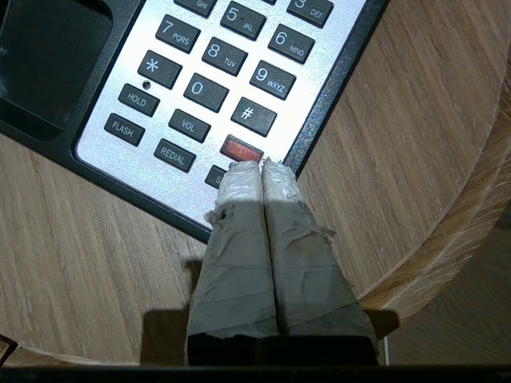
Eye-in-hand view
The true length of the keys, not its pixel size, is 15 mm.
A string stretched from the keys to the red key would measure 24 mm.
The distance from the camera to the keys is 128 mm.
